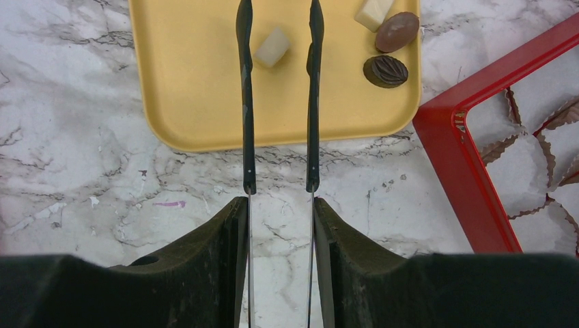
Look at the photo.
The cream-white chocolate: still ahead of the fingertips after they advance 0.071 meters in the direction they face? (yes/no)
Answer: Yes.
